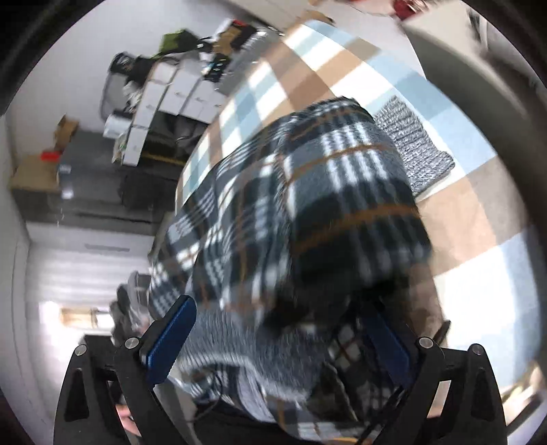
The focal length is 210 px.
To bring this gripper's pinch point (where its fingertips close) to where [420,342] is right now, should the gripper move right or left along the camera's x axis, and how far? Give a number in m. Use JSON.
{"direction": "right", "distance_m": 0.055}

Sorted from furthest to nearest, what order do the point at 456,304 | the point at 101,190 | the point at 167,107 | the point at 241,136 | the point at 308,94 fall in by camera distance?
the point at 101,190
the point at 167,107
the point at 241,136
the point at 308,94
the point at 456,304

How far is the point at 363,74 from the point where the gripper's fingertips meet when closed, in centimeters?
26.7

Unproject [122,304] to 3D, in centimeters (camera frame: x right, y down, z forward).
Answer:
(-169.0, 71.9, 173.3)

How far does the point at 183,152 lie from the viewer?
1.634m

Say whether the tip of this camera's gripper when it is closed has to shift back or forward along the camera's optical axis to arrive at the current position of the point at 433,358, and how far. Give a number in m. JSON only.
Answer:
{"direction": "back", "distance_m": 0.077}

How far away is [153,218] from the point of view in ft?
7.592

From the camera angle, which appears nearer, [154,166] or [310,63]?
[310,63]

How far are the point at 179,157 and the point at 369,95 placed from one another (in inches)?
76.24

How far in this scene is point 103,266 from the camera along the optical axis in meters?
2.381

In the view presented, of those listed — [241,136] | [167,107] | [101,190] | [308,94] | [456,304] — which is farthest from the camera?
[101,190]

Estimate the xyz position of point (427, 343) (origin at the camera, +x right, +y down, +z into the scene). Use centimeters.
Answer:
(6.0, 4.3, 6.2)

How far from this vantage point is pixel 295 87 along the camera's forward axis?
28.7 cm

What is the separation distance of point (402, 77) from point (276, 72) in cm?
28.3

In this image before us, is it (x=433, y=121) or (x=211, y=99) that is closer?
(x=433, y=121)

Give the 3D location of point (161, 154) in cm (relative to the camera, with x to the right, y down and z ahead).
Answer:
(-109.5, -76.4, 162.5)

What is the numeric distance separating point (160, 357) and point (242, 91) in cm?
54.7

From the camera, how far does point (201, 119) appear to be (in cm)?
130.3

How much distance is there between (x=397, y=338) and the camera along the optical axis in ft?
0.231

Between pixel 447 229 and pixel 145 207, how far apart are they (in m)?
2.432

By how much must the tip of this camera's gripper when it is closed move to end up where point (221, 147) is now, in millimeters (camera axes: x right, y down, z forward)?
(-138, -246, 318)

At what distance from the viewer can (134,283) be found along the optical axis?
1503mm

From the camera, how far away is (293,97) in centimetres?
28.7

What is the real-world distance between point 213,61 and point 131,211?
1.965 m

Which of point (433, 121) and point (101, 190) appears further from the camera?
point (101, 190)

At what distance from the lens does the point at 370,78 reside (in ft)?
0.597

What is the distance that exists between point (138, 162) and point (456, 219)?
2087mm
